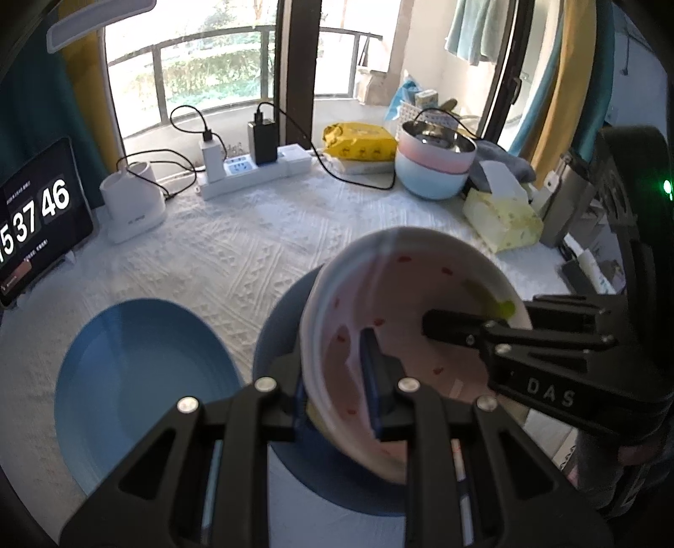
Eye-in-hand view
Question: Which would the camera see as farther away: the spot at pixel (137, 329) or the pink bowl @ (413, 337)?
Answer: The spot at pixel (137, 329)

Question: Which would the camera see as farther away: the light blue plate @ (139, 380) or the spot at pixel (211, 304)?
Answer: The spot at pixel (211, 304)

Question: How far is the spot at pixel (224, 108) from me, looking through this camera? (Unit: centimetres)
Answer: 147.3 cm

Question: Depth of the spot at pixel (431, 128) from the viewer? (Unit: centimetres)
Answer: 35.0 cm

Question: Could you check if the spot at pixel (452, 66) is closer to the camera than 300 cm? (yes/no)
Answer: Yes

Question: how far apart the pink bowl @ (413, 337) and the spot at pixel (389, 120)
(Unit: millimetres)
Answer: 488 mm

